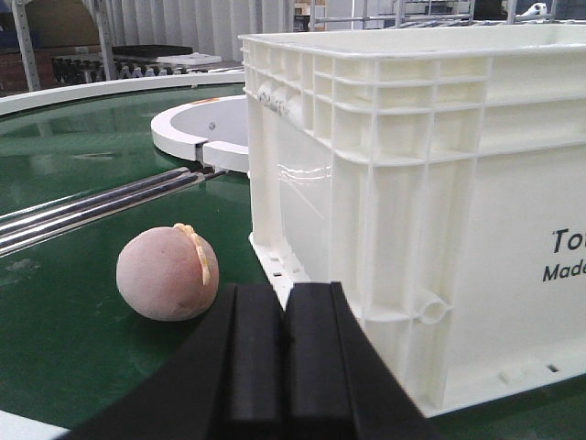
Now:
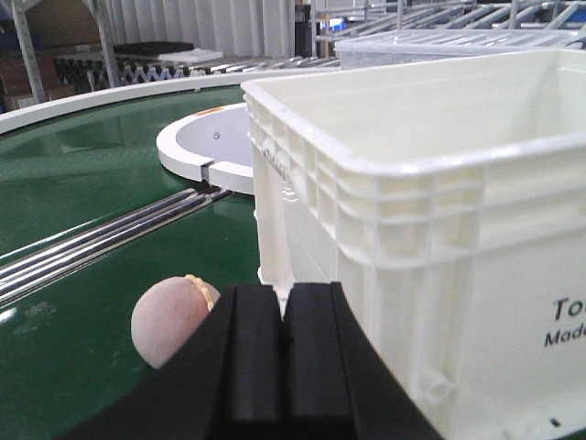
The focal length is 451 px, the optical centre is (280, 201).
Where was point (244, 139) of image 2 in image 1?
[240, 129]
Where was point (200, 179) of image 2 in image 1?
[193, 158]
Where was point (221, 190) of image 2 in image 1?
[214, 170]
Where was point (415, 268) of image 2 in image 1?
[413, 169]
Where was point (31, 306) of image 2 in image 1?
[13, 262]
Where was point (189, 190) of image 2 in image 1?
[181, 168]
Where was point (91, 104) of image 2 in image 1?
[85, 94]
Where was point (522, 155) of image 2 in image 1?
[525, 51]
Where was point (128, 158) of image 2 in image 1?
[121, 140]
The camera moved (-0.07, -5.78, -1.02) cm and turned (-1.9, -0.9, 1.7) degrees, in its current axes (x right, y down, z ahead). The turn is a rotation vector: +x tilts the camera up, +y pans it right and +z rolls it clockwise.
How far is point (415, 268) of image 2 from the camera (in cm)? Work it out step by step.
In image 1: (413, 169)
Lens distortion: small
Without the rotation = (413, 169) rotated by (1.9, 0.9, -1.7) degrees = (420, 150)
Parallax in y = 150 − 268 = -118 px
Pixels from centre = 150 − 201 = -51 px
Depth = (focal length × move down − pixels from centre × move ahead) / parallax = (451 × (-5.78) − (-51) × (-1.02)) / (-118) = (-2606.78 − 52.02) / (-118) = -2658.8 / (-118) = 22.5 cm
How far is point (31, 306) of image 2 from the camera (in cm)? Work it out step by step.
In image 1: (13, 262)
Lens distortion: small
Without the rotation = (13, 262) rotated by (1.9, 0.9, -1.7) degrees = (25, 254)
Parallax in y = 254 − 306 = -52 px
Pixels from centre = 254 − 201 = 53 px
Depth = (focal length × move down − pixels from centre × move ahead) / parallax = (451 × (-5.78) − 53 × (-1.02)) / (-52) = (-2606.78 − (-54.06)) / (-52) = -2552.72 / (-52) = 49.1 cm
